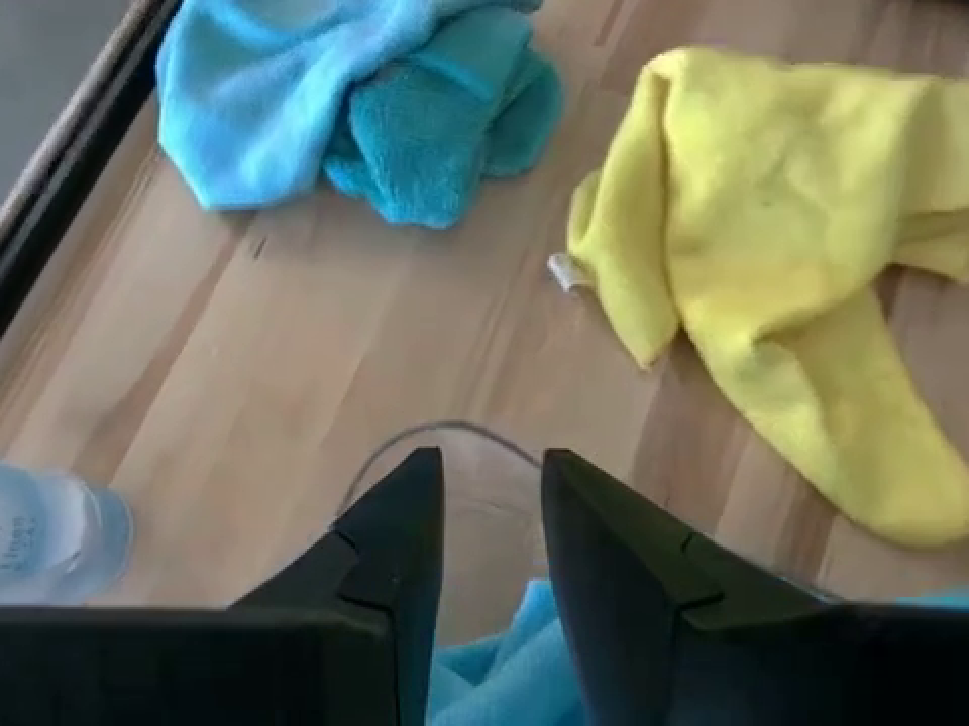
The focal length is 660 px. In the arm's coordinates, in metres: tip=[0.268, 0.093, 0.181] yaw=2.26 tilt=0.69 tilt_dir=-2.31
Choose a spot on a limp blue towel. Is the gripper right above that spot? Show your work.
Limp blue towel: at (505, 682)
Going straight down, the gripper lands at: (516, 551)
Error right in the picture ≈ -0.004 m
Error up in the picture ≈ -0.046 m
Picture right, in the arm's axes = (cos(yaw), sin(yaw)) = (cos(2.26), sin(2.26)) = (-0.636, 0.772)
Picture up, in the arm's axes = (-sin(yaw), cos(yaw)) = (-0.772, -0.636)
Move = error right × picture right + error up × picture up = -0.004 × (-0.636, 0.772) + (-0.046) × (-0.772, -0.636) = (0.038, 0.026) m
Goal = tip + move = (0.268, 0.093) + (0.038, 0.026) = (0.306, 0.119) m
Distance to move = √(0.038² + 0.026²) = 0.046 m
Lined up (within 0.02 m)? 0.046 ≥ 0.02, so no
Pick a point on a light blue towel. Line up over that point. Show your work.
Light blue towel: at (263, 59)
Going straight down, the gripper lands at: (516, 551)
Error right in the picture ≈ -0.115 m
Error up in the picture ≈ 0.233 m
Picture right, in the arm's axes = (cos(yaw), sin(yaw)) = (cos(2.26), sin(2.26)) = (-0.636, 0.772)
Picture up, in the arm's axes = (-sin(yaw), cos(yaw)) = (-0.772, -0.636)
Move = error right × picture right + error up × picture up = -0.115 × (-0.636, 0.772) + 0.233 × (-0.772, -0.636) = (-0.107, -0.237) m
Goal = tip + move = (0.268, 0.093) + (-0.107, -0.237) = (0.161, -0.144) m
Distance to move = √((-0.107)² + (-0.237)²) = 0.260 m
Lined up to begin with (within 0.02 m)? 0.260 ≥ 0.02, so no
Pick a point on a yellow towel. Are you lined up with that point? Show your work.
Yellow towel: at (796, 174)
Going straight down, the gripper lands at: (516, 551)
Error right in the picture ≈ 0.127 m
Error up in the picture ≈ 0.154 m
Picture right, in the arm's axes = (cos(yaw), sin(yaw)) = (cos(2.26), sin(2.26)) = (-0.636, 0.772)
Picture up, in the arm's axes = (-sin(yaw), cos(yaw)) = (-0.772, -0.636)
Move = error right × picture right + error up × picture up = 0.127 × (-0.636, 0.772) + 0.154 × (-0.772, -0.636) = (-0.200, 0.000) m
Goal = tip + move = (0.268, 0.093) + (-0.200, 0.000) = (0.068, 0.093) m
Distance to move = √((-0.200)² + 0.000²) = 0.200 m
Lined up (within 0.02 m)? 0.200 ≥ 0.02, so no
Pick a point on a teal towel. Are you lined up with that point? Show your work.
Teal towel: at (447, 122)
Going straight down, the gripper lands at: (516, 551)
Error right in the picture ≈ -0.023 m
Error up in the picture ≈ 0.182 m
Picture right, in the arm's axes = (cos(yaw), sin(yaw)) = (cos(2.26), sin(2.26)) = (-0.636, 0.772)
Picture up, in the arm's axes = (-sin(yaw), cos(yaw)) = (-0.772, -0.636)
Move = error right × picture right + error up × picture up = -0.023 × (-0.636, 0.772) + 0.182 × (-0.772, -0.636) = (-0.126, -0.134) m
Goal = tip + move = (0.268, 0.093) + (-0.126, -0.134) = (0.142, -0.041) m
Distance to move = √((-0.126)² + (-0.134)²) = 0.184 m
Lined up (within 0.02 m)? 0.184 ≥ 0.02, so no
